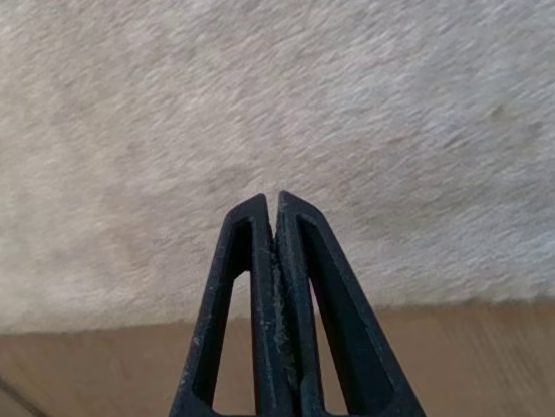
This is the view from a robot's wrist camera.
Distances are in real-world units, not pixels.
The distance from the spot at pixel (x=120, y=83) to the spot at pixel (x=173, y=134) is 2 in.
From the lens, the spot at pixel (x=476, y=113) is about 13 in away.
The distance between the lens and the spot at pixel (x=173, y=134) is 17 in.
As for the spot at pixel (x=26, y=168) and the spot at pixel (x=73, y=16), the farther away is the spot at pixel (x=26, y=168).
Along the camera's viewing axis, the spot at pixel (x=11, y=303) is 26 in out.
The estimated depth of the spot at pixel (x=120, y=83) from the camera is 17 in.
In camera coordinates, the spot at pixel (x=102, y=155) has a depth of 19 in.
